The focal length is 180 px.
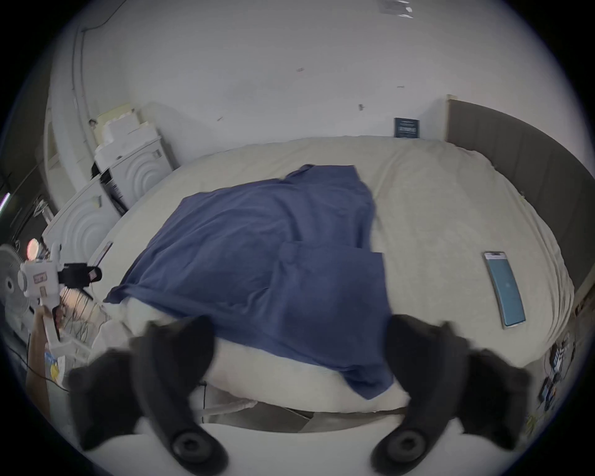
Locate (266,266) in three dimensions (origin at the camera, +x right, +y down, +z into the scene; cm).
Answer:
(-5.1, 4.7, 29.1)

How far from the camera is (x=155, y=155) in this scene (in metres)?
1.03

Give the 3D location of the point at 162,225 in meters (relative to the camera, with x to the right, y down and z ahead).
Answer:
(-0.458, -0.043, 0.487)

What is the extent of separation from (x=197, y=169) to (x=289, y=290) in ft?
3.27

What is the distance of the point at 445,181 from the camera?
392 mm

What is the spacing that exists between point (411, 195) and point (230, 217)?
0.45 m

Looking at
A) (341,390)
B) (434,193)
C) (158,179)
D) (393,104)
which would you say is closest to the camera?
(341,390)

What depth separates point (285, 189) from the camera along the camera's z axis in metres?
0.45

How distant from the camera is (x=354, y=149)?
66.3 cm

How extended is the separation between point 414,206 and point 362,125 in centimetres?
88.8

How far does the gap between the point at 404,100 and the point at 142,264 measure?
148.1 cm

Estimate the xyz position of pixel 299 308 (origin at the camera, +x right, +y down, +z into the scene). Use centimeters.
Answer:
(0.3, 9.2, 22.0)

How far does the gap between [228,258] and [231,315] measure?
11.7 centimetres

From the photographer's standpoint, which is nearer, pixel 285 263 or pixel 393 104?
pixel 285 263

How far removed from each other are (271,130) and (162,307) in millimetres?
1189

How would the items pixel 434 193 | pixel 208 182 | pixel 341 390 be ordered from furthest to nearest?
pixel 208 182 → pixel 434 193 → pixel 341 390

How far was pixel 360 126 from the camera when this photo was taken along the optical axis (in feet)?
3.07

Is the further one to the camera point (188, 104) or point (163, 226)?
point (188, 104)

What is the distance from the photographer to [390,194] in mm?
387

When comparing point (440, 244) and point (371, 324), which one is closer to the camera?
point (371, 324)

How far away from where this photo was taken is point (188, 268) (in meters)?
0.32

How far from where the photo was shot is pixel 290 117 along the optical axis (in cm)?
97.9

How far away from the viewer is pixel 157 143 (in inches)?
40.36
